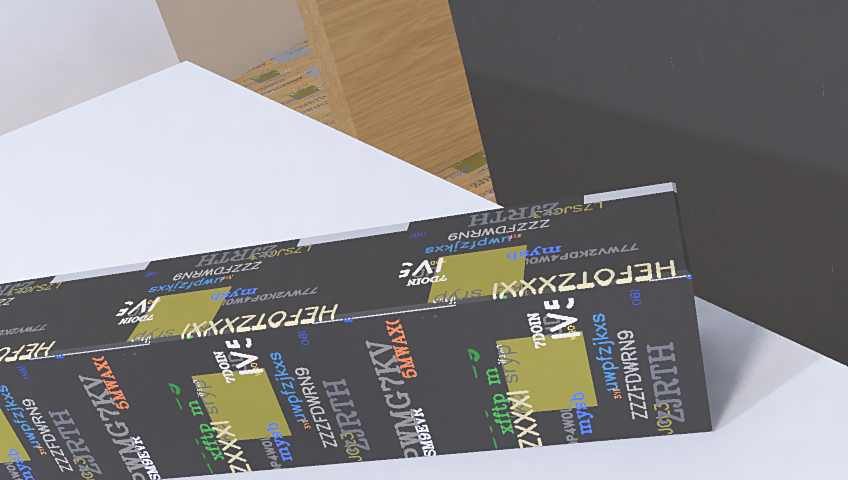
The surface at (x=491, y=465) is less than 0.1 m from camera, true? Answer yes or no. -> No.
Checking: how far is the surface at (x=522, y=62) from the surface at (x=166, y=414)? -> 0.467 m.
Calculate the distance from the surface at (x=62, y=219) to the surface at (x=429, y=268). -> 0.255 m.
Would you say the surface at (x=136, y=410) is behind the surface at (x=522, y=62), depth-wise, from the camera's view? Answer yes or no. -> No.
